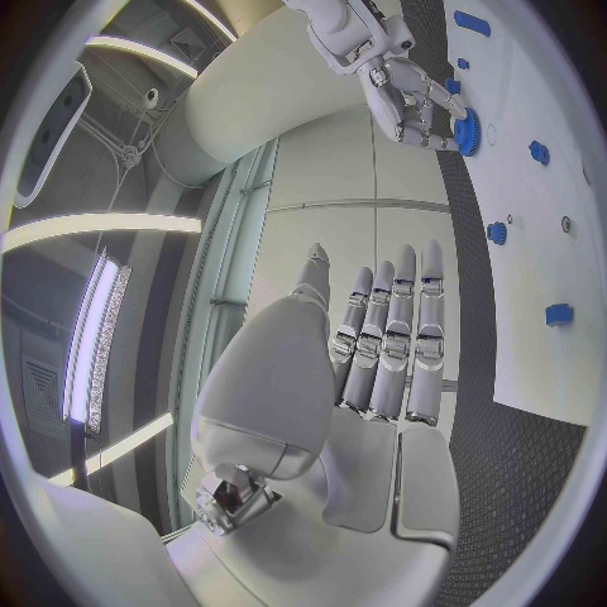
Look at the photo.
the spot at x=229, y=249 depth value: 191.9 centimeters
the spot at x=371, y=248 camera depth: 91.0 centimeters
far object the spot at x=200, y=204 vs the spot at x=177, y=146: The spot at x=200, y=204
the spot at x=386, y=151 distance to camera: 91.9 centimeters
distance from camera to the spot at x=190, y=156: 116.3 centimeters
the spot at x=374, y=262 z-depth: 87.8 centimeters
